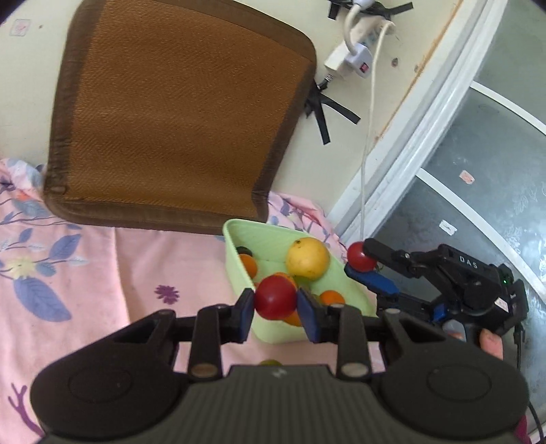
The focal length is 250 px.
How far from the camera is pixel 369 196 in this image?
24.43 inches

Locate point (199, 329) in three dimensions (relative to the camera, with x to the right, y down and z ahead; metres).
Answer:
(-0.028, 0.033, 0.082)

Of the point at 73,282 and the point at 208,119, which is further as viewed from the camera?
the point at 208,119

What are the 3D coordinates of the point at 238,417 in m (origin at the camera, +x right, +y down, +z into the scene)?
(-0.009, 0.038, 0.043)

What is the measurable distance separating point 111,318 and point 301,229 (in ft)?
1.227

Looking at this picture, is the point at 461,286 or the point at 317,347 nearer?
the point at 461,286

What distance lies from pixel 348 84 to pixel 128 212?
45.2cm

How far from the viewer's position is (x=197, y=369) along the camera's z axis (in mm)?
60

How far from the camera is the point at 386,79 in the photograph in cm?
46.0

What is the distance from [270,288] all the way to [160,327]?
0.074 m

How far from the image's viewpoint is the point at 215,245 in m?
0.351

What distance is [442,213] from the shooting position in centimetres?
47.3

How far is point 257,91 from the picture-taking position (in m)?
0.341

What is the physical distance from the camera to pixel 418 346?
6.4cm

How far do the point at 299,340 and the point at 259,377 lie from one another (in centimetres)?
21.5

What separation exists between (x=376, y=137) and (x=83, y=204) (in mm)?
627

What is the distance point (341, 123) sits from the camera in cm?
49.5

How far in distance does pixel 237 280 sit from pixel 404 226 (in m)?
0.443

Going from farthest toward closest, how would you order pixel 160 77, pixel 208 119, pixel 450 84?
1. pixel 450 84
2. pixel 208 119
3. pixel 160 77

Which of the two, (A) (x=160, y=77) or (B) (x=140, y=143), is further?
(B) (x=140, y=143)

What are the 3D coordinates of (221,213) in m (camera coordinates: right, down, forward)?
(-0.091, -0.033, 0.399)

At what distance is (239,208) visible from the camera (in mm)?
432

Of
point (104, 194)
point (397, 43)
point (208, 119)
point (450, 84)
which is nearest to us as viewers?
point (104, 194)
